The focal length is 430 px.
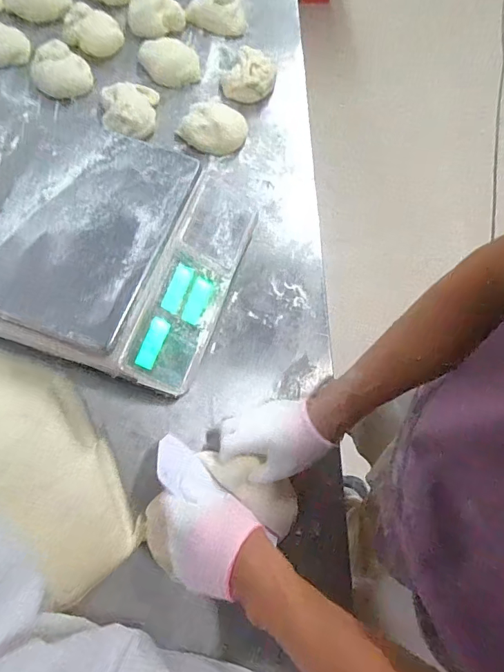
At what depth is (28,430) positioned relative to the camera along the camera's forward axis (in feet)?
1.836

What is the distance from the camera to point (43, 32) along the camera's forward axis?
2.775 ft

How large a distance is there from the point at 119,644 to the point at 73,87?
0.879 m

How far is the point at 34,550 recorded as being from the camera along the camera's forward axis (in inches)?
19.24

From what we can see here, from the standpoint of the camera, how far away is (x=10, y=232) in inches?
22.59

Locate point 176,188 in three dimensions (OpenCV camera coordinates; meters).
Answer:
(-0.105, -0.206, 0.594)

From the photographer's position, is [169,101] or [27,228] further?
[169,101]

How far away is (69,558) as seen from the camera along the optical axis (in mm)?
502

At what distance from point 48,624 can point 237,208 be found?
1.887 feet

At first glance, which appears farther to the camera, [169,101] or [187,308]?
[169,101]

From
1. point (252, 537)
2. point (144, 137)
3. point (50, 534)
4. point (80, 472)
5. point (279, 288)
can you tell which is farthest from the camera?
point (144, 137)

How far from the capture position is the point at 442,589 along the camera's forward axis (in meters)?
0.305

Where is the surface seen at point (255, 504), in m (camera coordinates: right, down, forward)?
(0.004, 0.213, 0.538)

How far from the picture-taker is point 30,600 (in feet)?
1.484

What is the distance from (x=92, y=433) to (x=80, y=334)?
0.159 metres

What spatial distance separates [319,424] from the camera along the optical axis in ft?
1.640

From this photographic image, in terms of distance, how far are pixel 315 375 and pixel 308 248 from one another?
0.215 m

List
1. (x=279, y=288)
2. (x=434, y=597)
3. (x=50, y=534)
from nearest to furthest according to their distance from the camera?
(x=434, y=597), (x=50, y=534), (x=279, y=288)

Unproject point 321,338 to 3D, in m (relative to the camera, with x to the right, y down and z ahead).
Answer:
(0.107, 0.004, 0.657)

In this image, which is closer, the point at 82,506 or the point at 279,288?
the point at 82,506

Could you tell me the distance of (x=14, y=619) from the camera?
1.417ft

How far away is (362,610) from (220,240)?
1.842ft

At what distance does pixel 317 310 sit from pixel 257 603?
414mm
